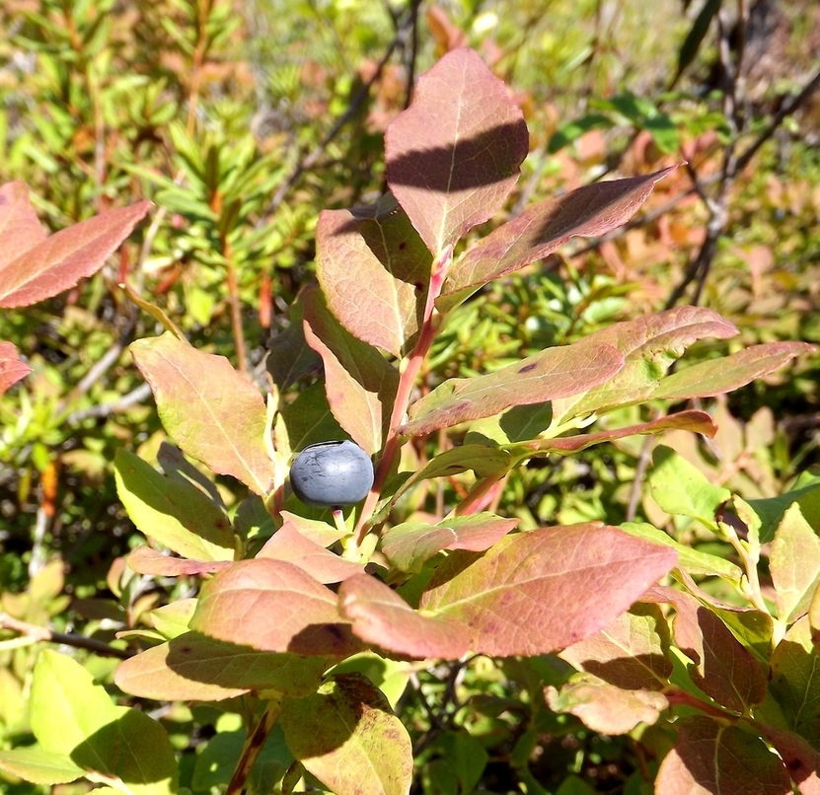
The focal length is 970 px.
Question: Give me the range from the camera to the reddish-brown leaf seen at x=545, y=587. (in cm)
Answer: 9.8 centimetres

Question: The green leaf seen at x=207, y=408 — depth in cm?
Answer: 12.0 centimetres

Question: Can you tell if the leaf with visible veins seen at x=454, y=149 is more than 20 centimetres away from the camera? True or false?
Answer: false

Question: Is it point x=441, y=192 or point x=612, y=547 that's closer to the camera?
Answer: point x=612, y=547

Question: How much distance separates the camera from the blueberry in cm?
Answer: 11.2 centimetres

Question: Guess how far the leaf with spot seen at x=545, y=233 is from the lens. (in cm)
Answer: 11.3 centimetres

